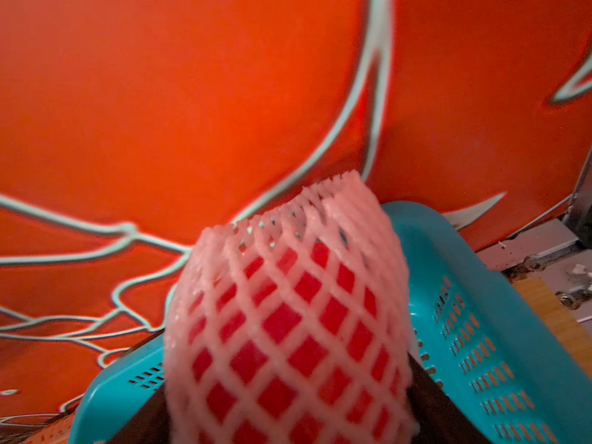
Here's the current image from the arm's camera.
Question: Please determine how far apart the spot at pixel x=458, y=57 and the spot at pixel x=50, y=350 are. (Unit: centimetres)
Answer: ~36.3 cm

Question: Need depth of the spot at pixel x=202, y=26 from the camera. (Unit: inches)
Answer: It's about 3.1 in away.

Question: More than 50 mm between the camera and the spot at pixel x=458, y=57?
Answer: yes

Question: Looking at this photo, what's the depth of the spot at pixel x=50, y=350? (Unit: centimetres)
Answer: Close to 23.3 cm.

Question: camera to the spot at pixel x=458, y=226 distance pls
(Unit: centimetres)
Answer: I'd say 18.9 cm.

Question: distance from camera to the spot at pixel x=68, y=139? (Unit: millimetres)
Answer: Its depth is about 98 mm.

